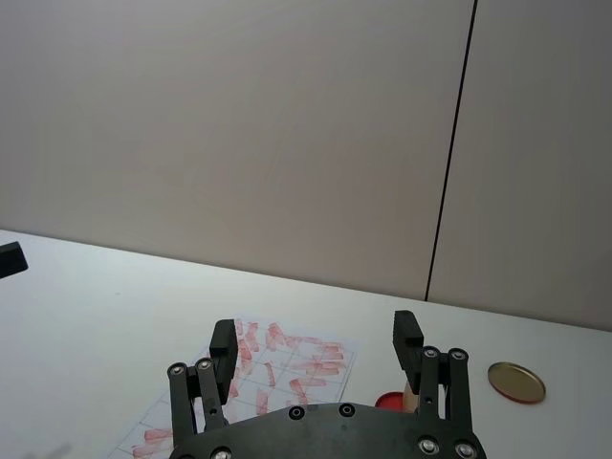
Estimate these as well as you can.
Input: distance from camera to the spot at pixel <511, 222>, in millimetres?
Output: 581
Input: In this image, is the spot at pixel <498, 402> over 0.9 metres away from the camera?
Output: No.
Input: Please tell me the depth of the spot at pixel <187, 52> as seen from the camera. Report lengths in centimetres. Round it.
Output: 63
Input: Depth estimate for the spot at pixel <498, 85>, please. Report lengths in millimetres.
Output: 535
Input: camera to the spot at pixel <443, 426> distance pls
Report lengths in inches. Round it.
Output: 4
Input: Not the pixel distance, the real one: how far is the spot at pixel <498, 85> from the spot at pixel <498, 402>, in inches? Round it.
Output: 17
